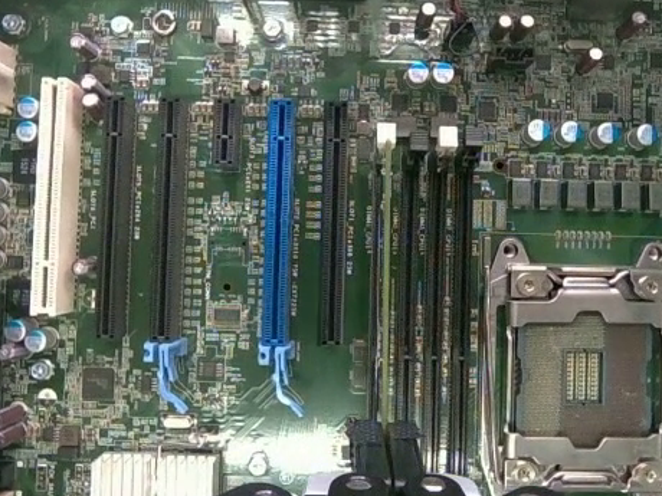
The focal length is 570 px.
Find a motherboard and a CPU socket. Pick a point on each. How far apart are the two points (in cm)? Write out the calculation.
Motherboard: pixel (474, 229), depth ≈ 21.6 cm
CPU socket: pixel (585, 401), depth ≈ 21.2 cm
Gap across the image ≈ 7.7 cm
Depth gap = 21.6 - 21.2 = 0.4 cm
Distance = √(gap across the image² + depth gap²) = √(7.7² + 0.4²) = 7.7 cm
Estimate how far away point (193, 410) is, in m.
0.212
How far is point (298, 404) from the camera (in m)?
0.204
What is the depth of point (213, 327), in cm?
21.4
